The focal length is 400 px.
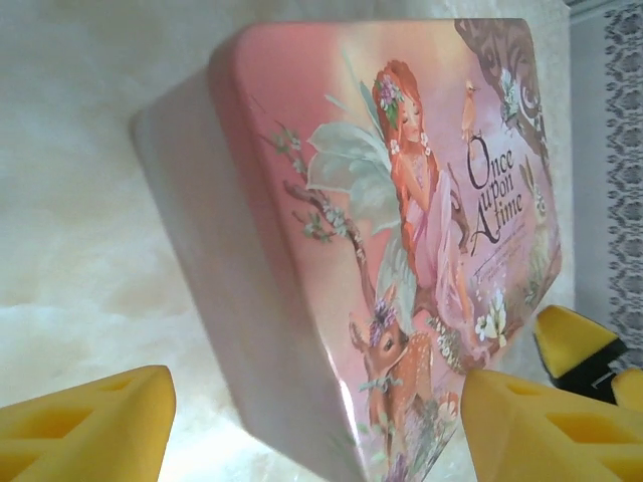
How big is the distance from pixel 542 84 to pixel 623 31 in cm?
25.1

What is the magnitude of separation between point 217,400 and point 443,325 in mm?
114

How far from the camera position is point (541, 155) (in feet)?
0.865

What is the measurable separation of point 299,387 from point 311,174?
77 mm

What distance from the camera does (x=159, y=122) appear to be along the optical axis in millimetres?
147

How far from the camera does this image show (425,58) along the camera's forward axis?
16.5cm

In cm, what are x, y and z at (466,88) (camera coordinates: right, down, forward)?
(7.4, -7.6, 19.2)

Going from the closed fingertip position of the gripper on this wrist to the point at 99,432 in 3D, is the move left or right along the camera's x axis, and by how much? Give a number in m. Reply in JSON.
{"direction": "left", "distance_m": 0.036}

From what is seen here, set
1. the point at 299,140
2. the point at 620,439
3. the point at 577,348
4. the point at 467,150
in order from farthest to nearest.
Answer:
the point at 577,348 → the point at 467,150 → the point at 299,140 → the point at 620,439

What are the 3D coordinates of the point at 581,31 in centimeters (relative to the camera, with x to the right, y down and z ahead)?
(45.8, -36.5, 67.1)

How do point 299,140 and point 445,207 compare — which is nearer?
point 299,140

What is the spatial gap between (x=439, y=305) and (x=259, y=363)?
0.082 metres

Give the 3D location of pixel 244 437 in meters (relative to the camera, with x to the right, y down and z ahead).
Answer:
(-0.036, 0.100, 0.203)

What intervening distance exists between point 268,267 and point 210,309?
6.6 centimetres

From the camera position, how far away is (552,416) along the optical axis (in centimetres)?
7.0

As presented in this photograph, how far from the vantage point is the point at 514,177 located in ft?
0.768

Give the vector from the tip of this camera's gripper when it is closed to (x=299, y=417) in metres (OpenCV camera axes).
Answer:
(-0.007, 0.033, 0.060)

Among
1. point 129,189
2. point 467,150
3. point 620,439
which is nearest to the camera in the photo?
point 620,439

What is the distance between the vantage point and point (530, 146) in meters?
0.252

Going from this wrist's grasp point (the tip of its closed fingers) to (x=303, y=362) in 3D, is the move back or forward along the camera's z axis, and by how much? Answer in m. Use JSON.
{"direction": "forward", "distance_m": 0.039}

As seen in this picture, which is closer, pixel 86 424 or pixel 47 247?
pixel 86 424

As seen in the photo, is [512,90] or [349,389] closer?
[349,389]

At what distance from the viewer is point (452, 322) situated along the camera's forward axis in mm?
183

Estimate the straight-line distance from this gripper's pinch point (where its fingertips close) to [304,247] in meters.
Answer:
0.041

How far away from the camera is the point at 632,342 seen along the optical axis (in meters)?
0.641

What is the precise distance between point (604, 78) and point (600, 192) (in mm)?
188

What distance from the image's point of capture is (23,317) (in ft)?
0.457
